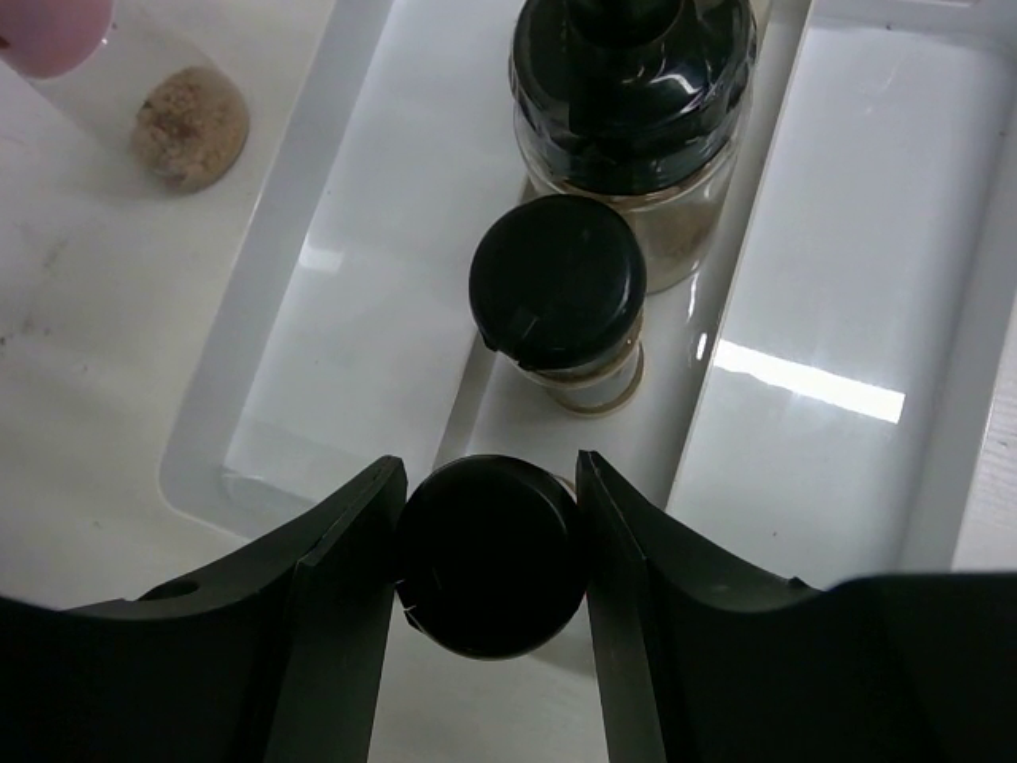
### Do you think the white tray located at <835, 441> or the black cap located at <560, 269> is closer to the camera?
black cap

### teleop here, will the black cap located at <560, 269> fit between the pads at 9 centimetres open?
Yes

